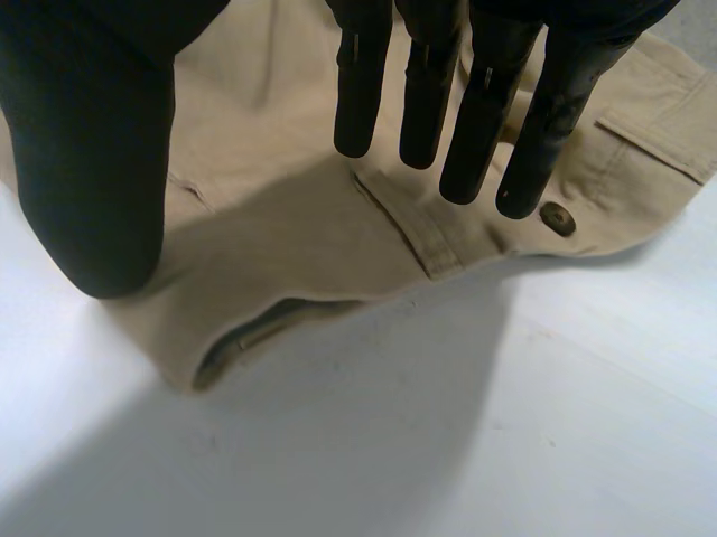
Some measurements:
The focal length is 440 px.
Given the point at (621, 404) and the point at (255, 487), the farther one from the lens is the point at (621, 404).
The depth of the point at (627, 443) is 24.3 cm.
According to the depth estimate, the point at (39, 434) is 22.1 cm from the camera.
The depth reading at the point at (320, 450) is 23.2 cm.
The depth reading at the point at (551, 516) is 22.2 cm.
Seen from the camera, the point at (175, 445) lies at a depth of 22.3 cm.
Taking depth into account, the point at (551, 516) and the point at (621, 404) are 7.9 cm apart.
